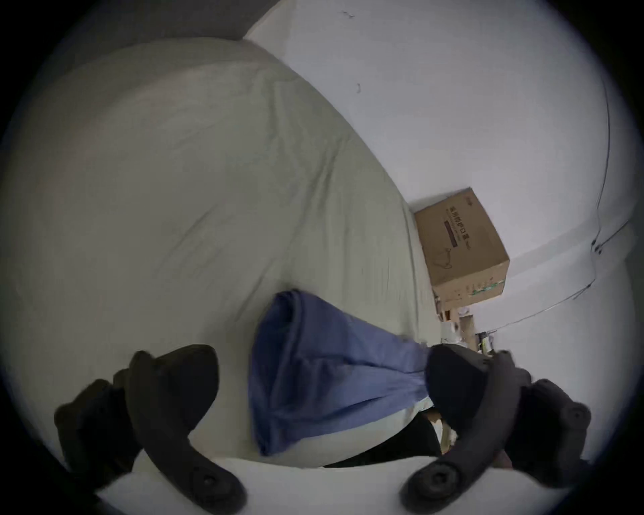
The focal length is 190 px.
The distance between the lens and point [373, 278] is 40.8 cm.
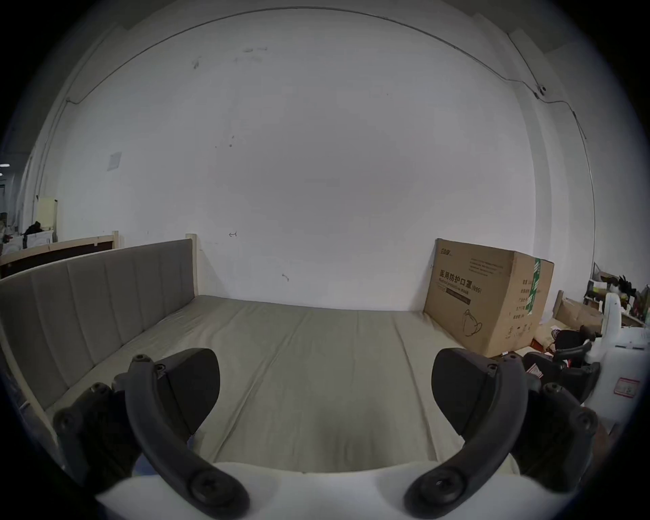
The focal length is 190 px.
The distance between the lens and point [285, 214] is 103.6 cm.
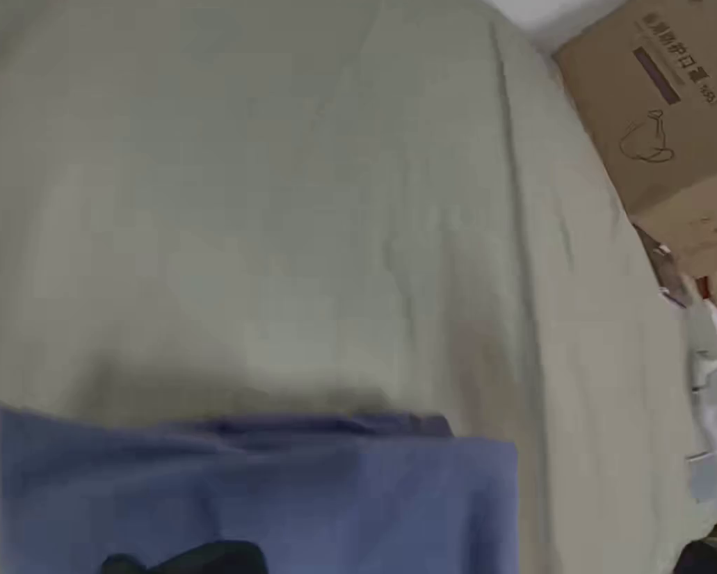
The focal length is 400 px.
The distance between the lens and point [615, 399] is 34.3 cm.
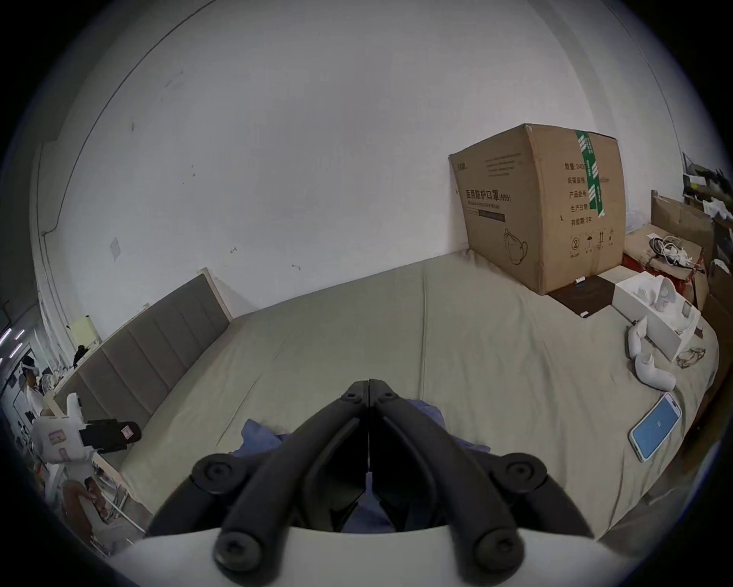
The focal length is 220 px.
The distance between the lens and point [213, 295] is 112.7 cm.
